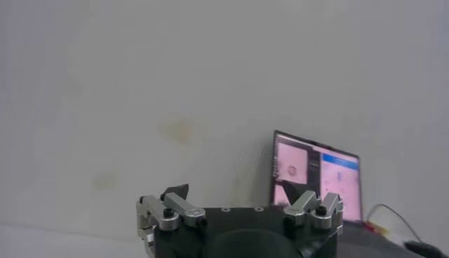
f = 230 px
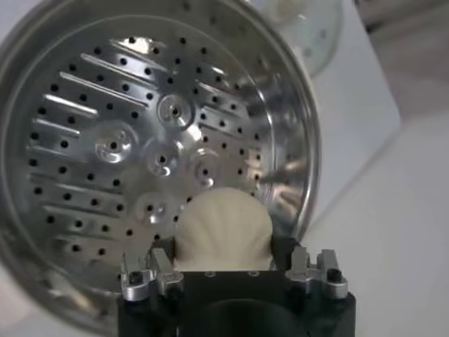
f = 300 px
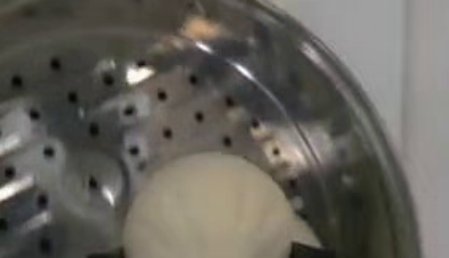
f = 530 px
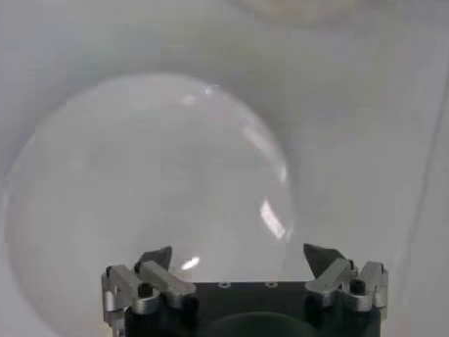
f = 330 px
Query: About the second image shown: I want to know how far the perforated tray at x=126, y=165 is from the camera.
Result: 0.295 m
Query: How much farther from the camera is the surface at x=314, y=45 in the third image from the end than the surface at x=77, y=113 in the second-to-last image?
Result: 0.278 m
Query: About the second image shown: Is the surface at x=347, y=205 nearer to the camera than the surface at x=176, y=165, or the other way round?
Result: the surface at x=176, y=165
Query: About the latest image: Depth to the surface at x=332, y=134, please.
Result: 0.427 m
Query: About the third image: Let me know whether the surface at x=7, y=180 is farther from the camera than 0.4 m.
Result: nope
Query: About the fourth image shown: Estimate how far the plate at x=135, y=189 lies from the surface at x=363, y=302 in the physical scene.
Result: 0.268 m
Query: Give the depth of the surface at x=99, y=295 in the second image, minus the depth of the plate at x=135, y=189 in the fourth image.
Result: -0.079 m
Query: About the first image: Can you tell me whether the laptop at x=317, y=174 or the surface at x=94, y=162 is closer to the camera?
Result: the surface at x=94, y=162
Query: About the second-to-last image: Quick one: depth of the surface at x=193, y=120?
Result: 0.336 m
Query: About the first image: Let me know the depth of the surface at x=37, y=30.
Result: 0.538 m
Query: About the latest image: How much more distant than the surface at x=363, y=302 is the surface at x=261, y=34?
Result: 0.247 m
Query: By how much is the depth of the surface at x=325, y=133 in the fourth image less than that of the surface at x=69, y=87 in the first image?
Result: 0.145 m
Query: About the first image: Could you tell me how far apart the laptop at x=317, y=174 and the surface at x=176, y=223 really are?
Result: 0.696 m
